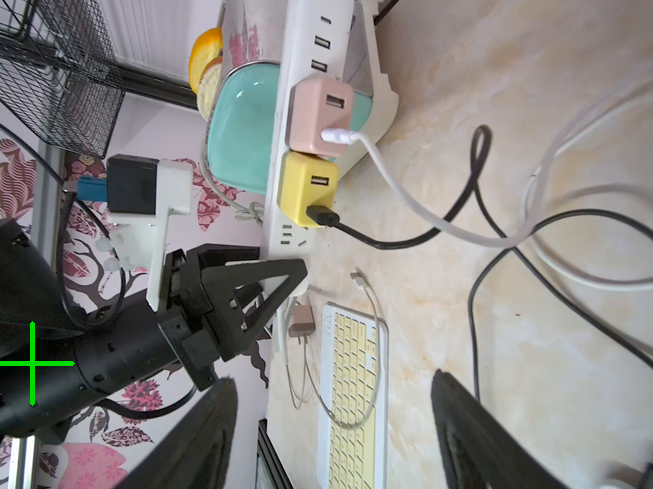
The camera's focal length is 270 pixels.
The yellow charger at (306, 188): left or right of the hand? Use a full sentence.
The lateral correction needed for the yellow charger at (306, 188) is to the left.
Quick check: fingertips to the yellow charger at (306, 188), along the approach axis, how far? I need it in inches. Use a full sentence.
Only counting the approach direction, the yellow charger at (306, 188) is forward of the fingertip plane by 4.0 in.
